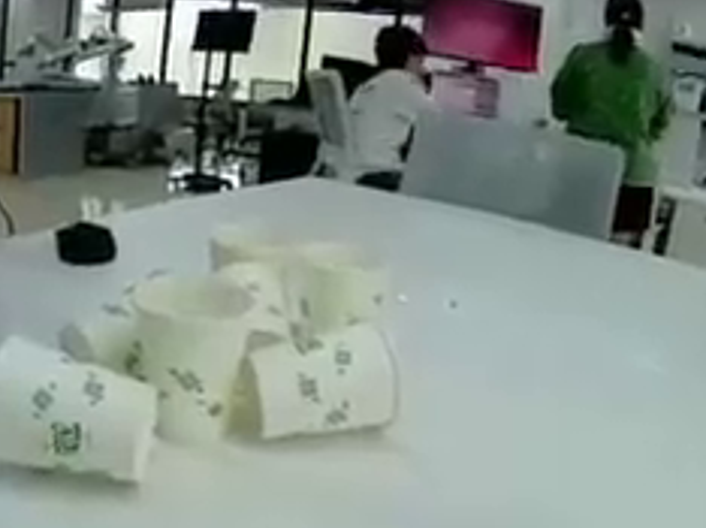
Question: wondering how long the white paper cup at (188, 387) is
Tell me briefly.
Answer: It comes to about 10.0 cm.

